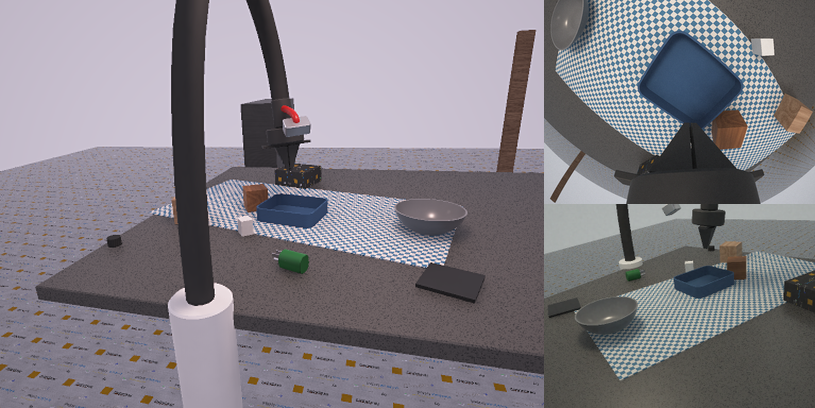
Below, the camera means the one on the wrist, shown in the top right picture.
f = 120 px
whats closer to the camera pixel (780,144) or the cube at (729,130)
cube at (729,130)

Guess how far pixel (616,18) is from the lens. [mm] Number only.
162

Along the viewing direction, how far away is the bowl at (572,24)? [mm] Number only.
159

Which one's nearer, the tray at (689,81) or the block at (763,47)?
block

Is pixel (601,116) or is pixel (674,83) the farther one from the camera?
pixel (601,116)

